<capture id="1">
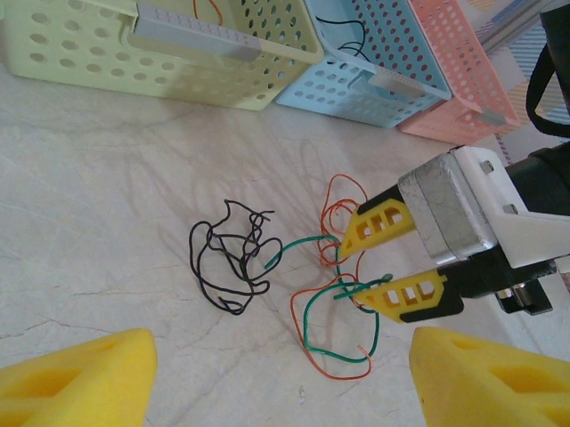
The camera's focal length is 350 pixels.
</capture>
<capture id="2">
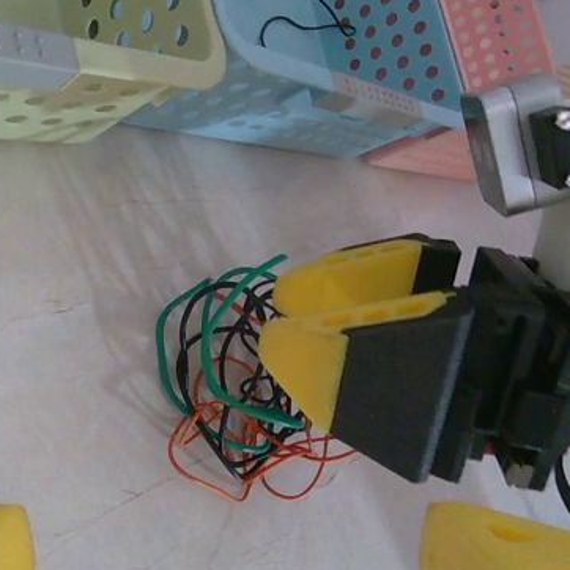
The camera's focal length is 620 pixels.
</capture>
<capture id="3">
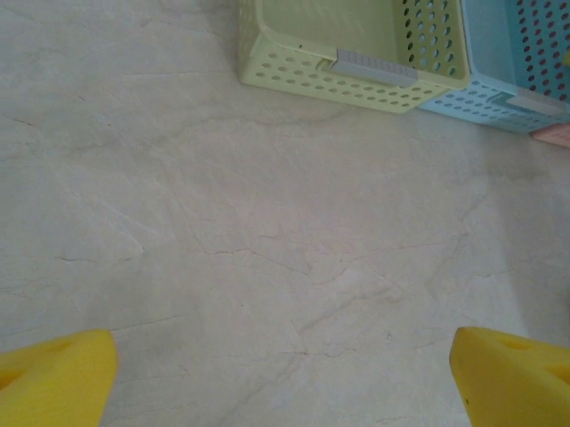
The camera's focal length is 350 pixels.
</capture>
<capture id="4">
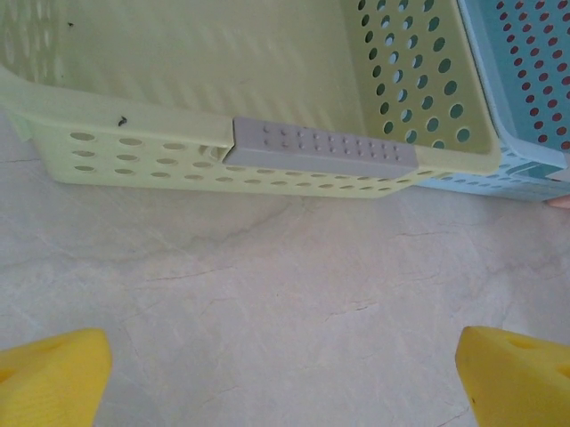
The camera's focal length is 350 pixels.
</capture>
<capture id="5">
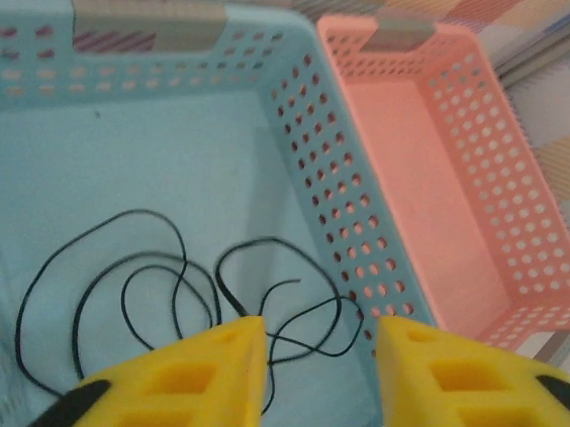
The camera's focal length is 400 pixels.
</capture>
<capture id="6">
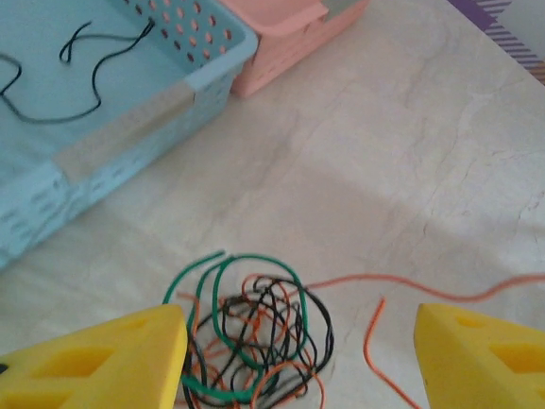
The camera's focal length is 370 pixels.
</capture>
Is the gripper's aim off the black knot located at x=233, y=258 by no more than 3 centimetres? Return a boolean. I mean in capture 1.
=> False
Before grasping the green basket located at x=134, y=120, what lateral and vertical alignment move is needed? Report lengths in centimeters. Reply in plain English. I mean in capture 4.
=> You point straight at the green basket located at x=134, y=120 after moving 4.0 centimetres left and 5.4 centimetres up.
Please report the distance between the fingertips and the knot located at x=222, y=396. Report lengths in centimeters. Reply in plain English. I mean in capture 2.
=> From the end effector fingertips to the knot located at x=222, y=396 it is 17.2 centimetres.
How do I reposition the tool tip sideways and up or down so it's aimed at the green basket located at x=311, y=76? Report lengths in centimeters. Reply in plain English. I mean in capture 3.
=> To center the green basket located at x=311, y=76 on the tool axis, the gripper moves 2.8 centimetres right and 4.8 centimetres up.
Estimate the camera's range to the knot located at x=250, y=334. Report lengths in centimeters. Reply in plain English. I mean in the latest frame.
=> The camera is separated from the knot located at x=250, y=334 by 23.8 centimetres.
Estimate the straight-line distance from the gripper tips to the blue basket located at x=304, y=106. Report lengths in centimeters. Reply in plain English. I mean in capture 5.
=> Distance from the fingertips to the blue basket located at x=304, y=106: 21.6 centimetres.
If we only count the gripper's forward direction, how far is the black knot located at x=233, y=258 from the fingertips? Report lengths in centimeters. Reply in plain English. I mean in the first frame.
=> The approach-axis offset between the TCP and the black knot located at x=233, y=258 is 14.5 centimetres.
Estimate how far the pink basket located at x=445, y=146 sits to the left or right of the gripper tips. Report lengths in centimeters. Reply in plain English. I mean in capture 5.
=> Compared with the fingertips, the pink basket located at x=445, y=146 sits off to the side by 14.1 centimetres right.
